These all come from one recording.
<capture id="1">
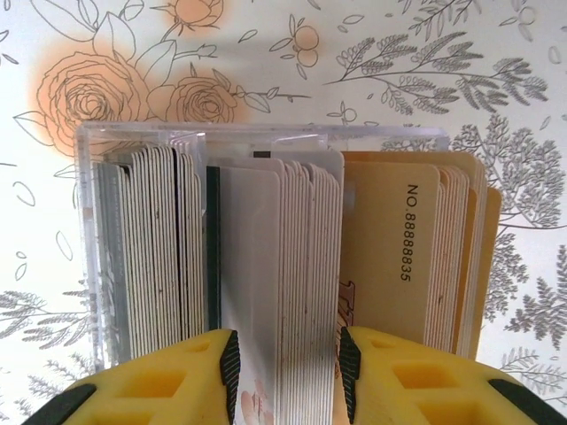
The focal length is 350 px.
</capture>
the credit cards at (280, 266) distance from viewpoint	8 cm
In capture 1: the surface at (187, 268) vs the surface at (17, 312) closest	the surface at (187, 268)
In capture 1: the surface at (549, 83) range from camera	17 cm
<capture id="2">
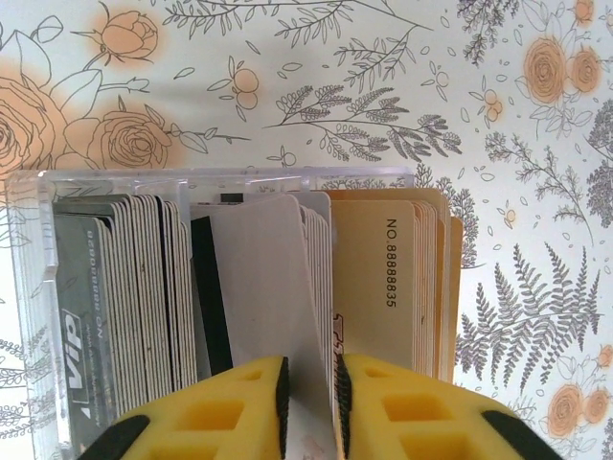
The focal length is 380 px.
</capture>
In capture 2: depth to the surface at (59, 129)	13 cm
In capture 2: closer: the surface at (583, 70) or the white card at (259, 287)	the white card at (259, 287)
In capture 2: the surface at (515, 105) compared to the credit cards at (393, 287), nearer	the credit cards at (393, 287)
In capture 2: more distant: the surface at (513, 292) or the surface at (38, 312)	the surface at (513, 292)
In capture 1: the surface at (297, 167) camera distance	8 cm
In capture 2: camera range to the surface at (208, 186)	15 cm
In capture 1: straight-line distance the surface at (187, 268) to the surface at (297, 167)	5 cm
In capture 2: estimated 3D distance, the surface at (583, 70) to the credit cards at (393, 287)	24 cm
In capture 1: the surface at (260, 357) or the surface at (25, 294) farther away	the surface at (25, 294)
